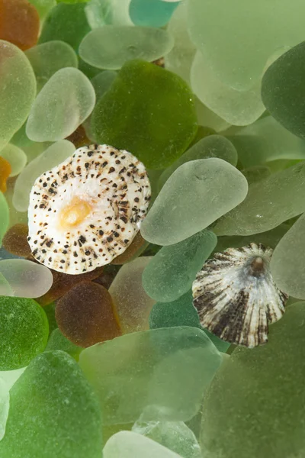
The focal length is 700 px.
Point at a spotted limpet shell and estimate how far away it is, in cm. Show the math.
Position in the image: (87, 208)
Opposite edges: (40, 262), (134, 156)
Apparent size = sqrt((134 - 40)^2 + (262 - 156)^2) = 142 px
Physical size ≈ 2.8 cm
Distance from the camera = focal length * physical size / apparent size = 700 * 2.8 / 142 = 13.8 cm
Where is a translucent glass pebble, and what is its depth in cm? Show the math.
Position in the image: (151, 374)
Opposite edges: (91, 383), (219, 363)
Apparent size = sqrt((219 - 91)^2 + (383 - 363)^2) = 130 px
Physical size ≈ 2.3 cm
Distance from the camera = focal length * physical size / apparent size = 700 * 2.3 / 130 = 12.4 cm
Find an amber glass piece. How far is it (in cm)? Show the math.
Position in the image: (87, 314)
Opposite edges: (69, 290), (104, 340)
Apparent size = sqrt((104 - 69)^2 + (340 - 290)^2) = 61 px
Physical size ≈ 1.1 cm
Distance from the camera = focal length * physical size / apparent size = 700 * 1.1 / 61 = 12.6 cm
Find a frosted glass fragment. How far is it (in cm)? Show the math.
Position in the image: (187, 201)
Opposite edges: (143, 237), (236, 169)
Apparent size = sqrt((236 - 143)^2 + (237 - 169)^2) = 115 px
Physical size ≈ 2.1 cm
Distance from the camera = focal length * physical size / apparent size = 700 * 2.1 / 115 = 12.8 cm
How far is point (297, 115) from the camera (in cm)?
12.5
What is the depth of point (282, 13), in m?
0.13
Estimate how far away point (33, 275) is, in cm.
13.5
